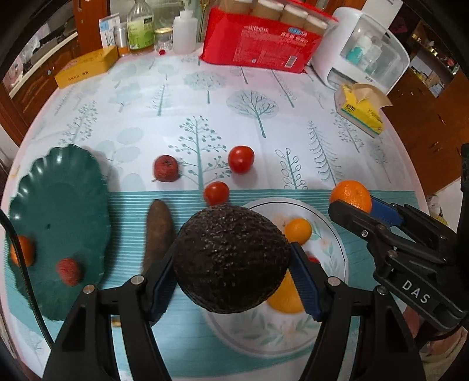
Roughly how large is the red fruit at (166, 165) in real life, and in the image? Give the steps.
Real size ≈ 3.1 cm
Edges: (166, 154), (166, 182)
Size in pixels = 182 - 154 = 28 px
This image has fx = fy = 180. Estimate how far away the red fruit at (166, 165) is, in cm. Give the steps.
Distance from the camera = focal length · real size / size in pixels = 180 · 3.1 / 28 = 19.9 cm
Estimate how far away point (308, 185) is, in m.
0.24
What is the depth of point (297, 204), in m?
0.23
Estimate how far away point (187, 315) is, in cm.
15.3
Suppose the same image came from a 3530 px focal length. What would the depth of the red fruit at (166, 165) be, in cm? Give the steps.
Distance from the camera = focal length · real size / size in pixels = 3530 · 3.1 / 28 = 390.8 cm
